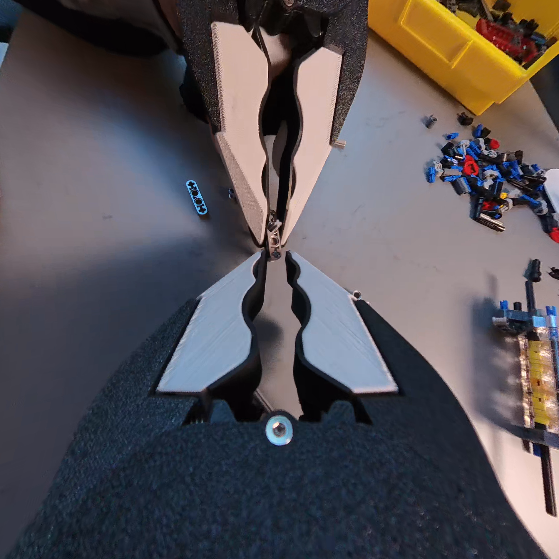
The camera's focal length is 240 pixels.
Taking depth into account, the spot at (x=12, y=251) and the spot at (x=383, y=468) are 22.0 cm apart.
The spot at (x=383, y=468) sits 4.6 cm from the camera.
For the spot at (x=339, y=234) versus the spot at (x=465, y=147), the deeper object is the spot at (x=465, y=147).
